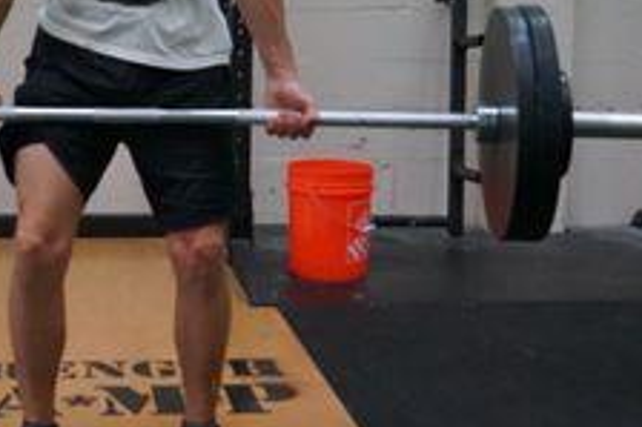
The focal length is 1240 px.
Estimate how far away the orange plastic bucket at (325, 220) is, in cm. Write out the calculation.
Edges: (329, 157), (329, 285)
Physical size: about 33.4 cm
Size in the image = 285 - 157 = 128 px
Depth = focal length * physical size / size in the image = 1240 * 33.4 / 128 = 323.6 cm
